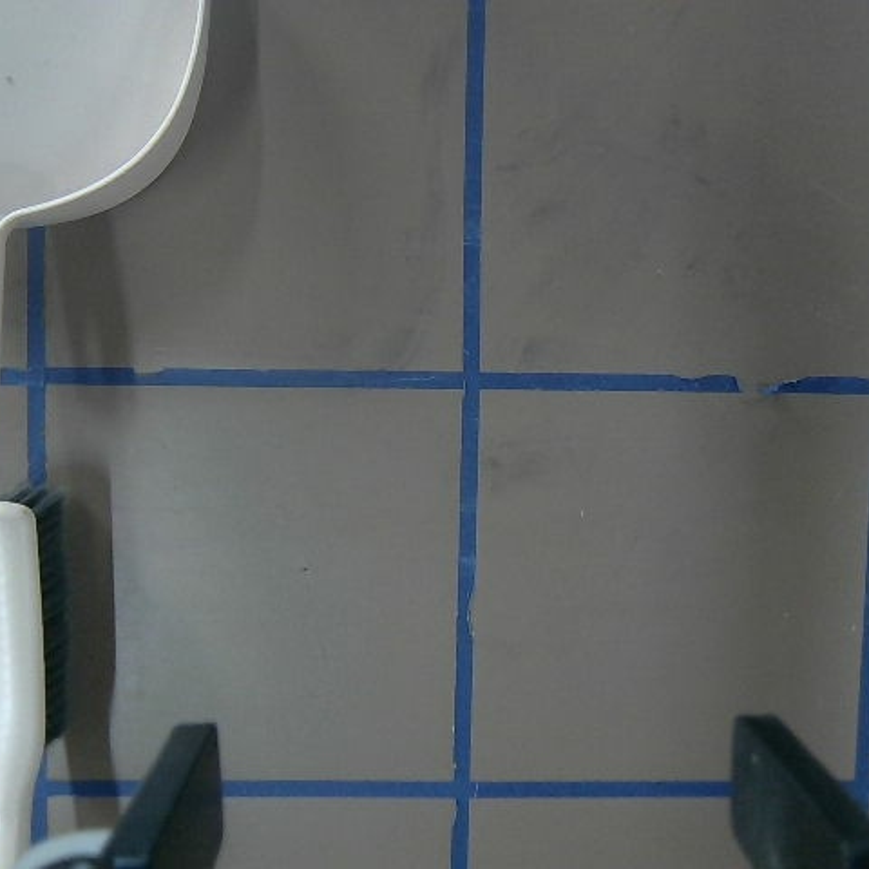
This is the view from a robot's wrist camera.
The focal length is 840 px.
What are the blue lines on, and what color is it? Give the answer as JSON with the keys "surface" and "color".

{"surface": "flat surface", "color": "gray"}

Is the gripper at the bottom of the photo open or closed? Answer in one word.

Open

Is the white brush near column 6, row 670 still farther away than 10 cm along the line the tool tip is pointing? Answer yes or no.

yes

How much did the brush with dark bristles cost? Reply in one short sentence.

The photo doesn't show what the brush cost.

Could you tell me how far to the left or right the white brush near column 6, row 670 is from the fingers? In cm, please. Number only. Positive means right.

-22.0

